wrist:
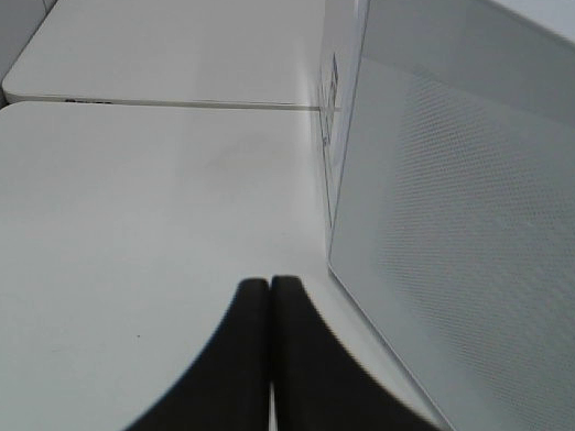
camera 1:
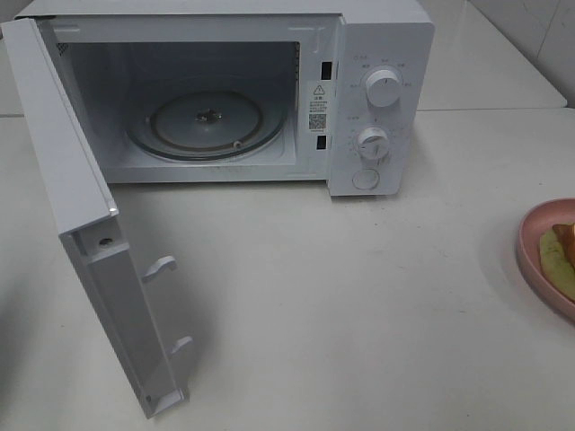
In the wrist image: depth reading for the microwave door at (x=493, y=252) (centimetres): 25.0
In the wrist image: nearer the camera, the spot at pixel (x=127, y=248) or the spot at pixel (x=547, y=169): spot at pixel (x=547, y=169)
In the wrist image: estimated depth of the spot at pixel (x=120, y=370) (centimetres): 34.2
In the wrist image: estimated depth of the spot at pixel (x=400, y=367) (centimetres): 35.4
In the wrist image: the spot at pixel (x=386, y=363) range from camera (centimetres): 35.5
